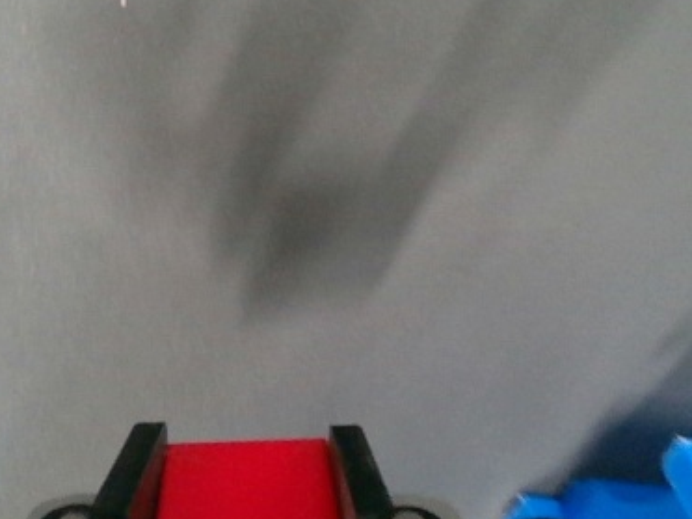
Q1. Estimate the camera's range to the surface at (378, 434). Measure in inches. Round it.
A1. 10 in.

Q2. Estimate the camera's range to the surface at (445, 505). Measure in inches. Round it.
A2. 11 in.

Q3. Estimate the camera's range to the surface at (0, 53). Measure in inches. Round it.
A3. 6 in.

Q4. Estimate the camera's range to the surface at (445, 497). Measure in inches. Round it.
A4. 11 in.

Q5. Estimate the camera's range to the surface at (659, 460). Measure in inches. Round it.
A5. 12 in.

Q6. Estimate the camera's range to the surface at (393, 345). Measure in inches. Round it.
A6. 9 in.

